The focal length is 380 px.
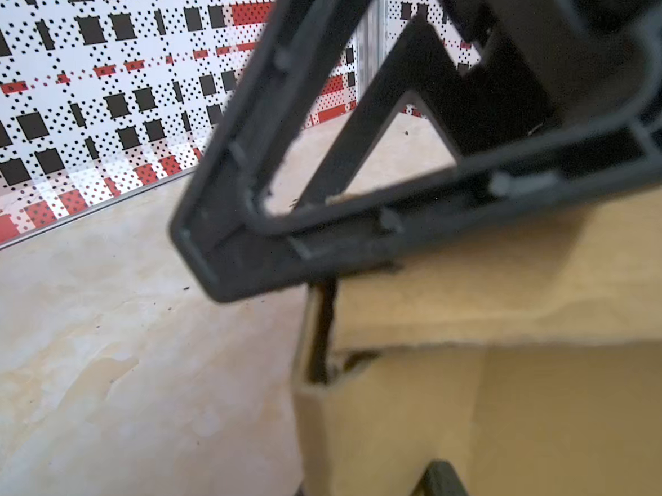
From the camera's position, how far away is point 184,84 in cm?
50.0

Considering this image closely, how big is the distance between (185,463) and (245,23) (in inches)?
19.55

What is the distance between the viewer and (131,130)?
47.8 centimetres

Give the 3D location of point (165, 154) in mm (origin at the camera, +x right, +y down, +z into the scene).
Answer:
(-201, -107, 512)

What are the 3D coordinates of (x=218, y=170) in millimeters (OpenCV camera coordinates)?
(-17, -11, 64)

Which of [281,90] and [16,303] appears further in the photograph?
[16,303]

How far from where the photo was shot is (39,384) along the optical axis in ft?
0.806

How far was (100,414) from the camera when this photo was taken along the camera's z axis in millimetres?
225

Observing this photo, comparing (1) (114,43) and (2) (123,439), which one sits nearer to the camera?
(2) (123,439)

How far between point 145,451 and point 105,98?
14.74 inches

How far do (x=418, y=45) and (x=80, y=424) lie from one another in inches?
9.54

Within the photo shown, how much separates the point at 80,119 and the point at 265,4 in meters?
0.264

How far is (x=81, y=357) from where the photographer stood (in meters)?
0.259

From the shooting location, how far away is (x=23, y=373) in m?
0.253

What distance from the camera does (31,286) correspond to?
0.320 metres

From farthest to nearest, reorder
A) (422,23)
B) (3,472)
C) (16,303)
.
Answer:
(16,303) > (3,472) > (422,23)

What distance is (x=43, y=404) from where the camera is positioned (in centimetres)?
23.4

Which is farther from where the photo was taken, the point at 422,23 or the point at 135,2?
the point at 135,2

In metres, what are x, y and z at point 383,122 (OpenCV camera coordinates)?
(0.017, -0.036, 0.119)

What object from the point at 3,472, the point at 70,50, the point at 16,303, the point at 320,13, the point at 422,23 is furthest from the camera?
the point at 70,50

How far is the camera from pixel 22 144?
0.414 m

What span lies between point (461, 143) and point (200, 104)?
475 millimetres

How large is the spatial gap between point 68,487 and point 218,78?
1.498ft
